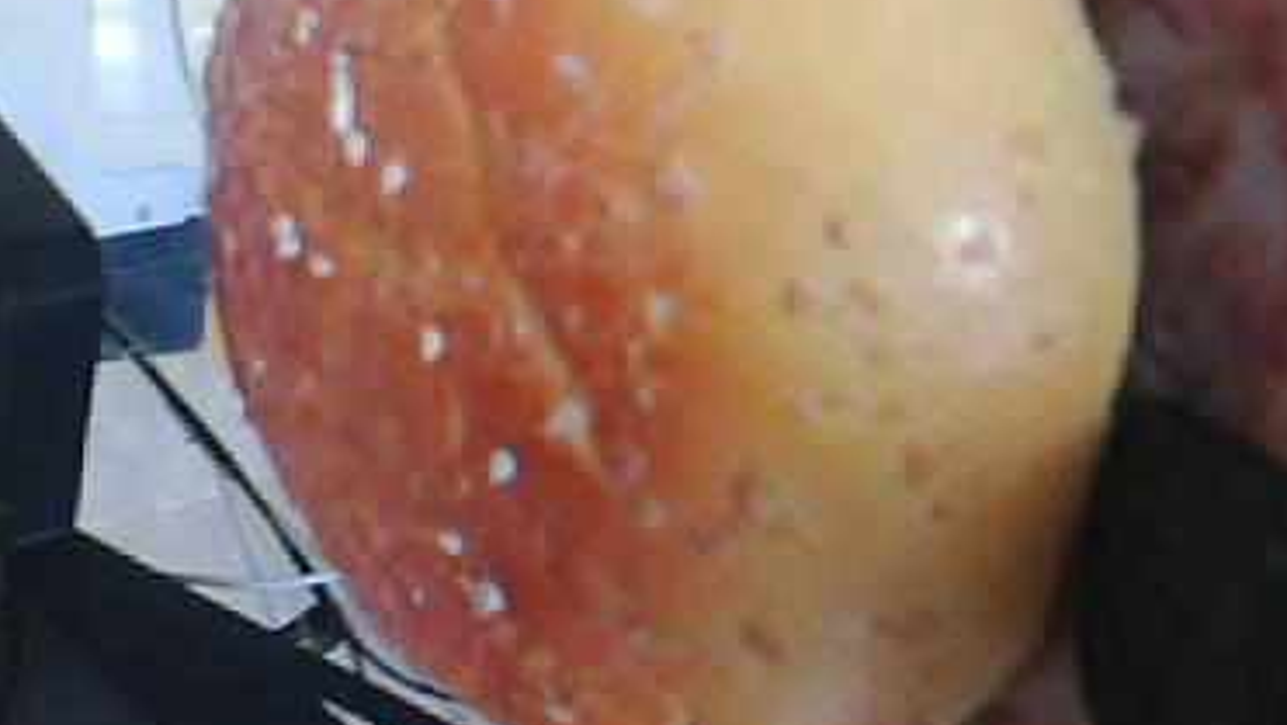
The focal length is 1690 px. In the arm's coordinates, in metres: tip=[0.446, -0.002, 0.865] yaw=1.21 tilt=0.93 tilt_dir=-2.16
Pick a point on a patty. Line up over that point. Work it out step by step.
Patty: at (1257, 74)
Where the gripper would land: (549, 514)
Offset right in the picture ≈ 0.027 m
Offset up in the picture ≈ 0.031 m
Picture right, in the arm's axes = (cos(yaw), sin(yaw)) = (cos(1.21), sin(1.21)) = (0.353, 0.936)
Picture up, in the arm's axes = (-sin(yaw), cos(yaw)) = (-0.936, 0.353)
Move = offset right × picture right + offset up × picture up = 0.027 × (0.353, 0.936) + 0.031 × (-0.936, 0.353) = (-0.019, 0.036) m
Goal = tip + move = (0.446, -0.002) + (-0.019, 0.036) = (0.427, 0.034) m
Distance to move = √((-0.019)² + 0.036²) = 0.041 m
Lined up before moving (within 0.02 m)? 0.041 ≥ 0.02, so no
